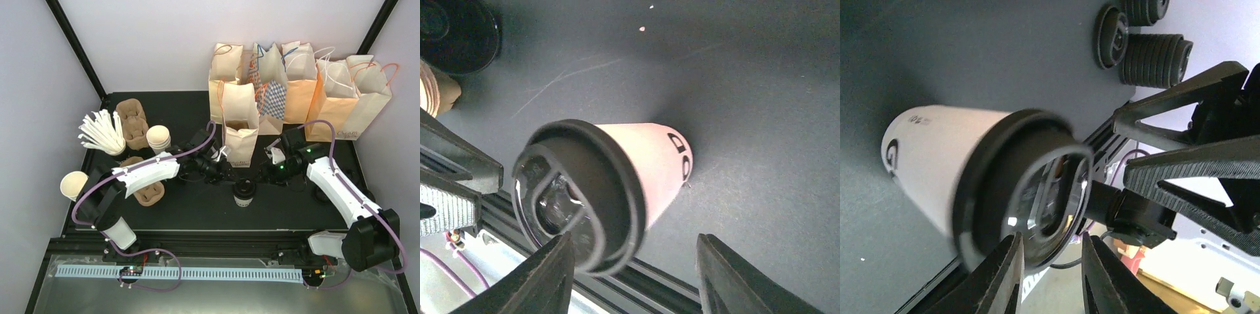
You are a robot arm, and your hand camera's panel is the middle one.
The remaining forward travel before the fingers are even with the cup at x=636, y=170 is 41 millimeters.
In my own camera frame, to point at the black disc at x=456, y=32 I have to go up.
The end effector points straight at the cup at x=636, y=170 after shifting 1 millimeter right and 10 millimeters up.
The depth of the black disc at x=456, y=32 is 327 millimeters.
